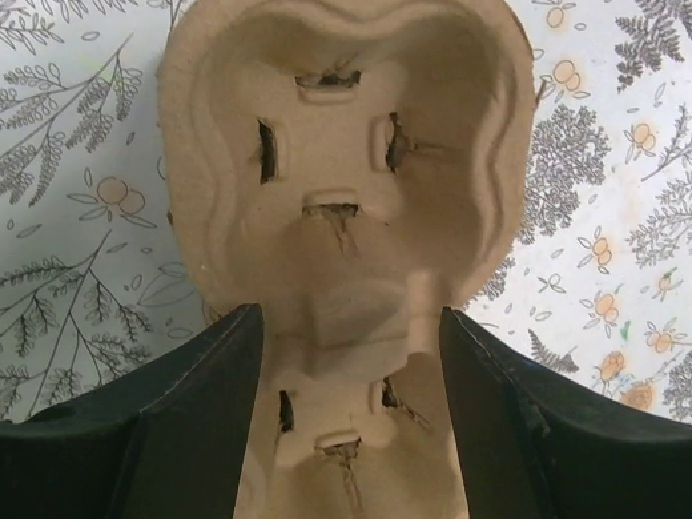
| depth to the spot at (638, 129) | 26 centimetres. |
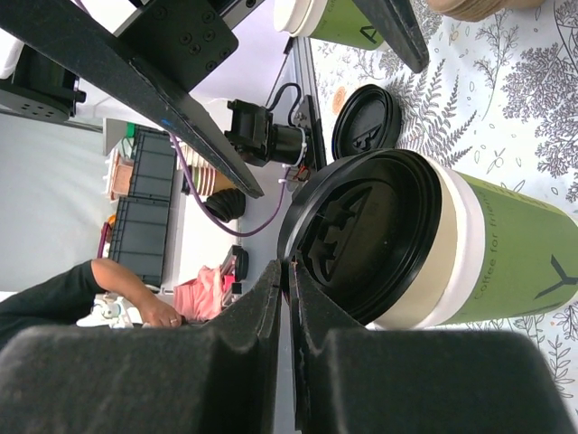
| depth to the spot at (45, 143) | 278 centimetres. |
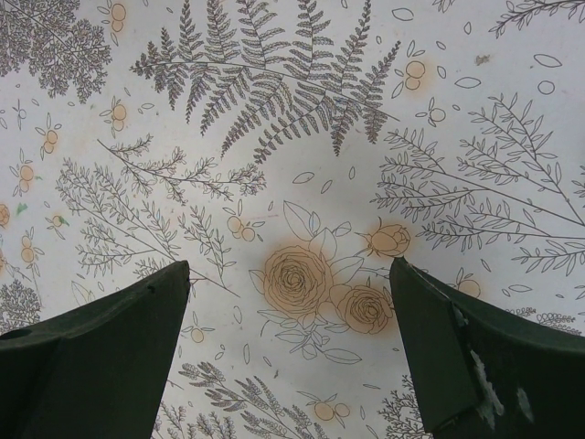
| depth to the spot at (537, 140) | 16 centimetres. |
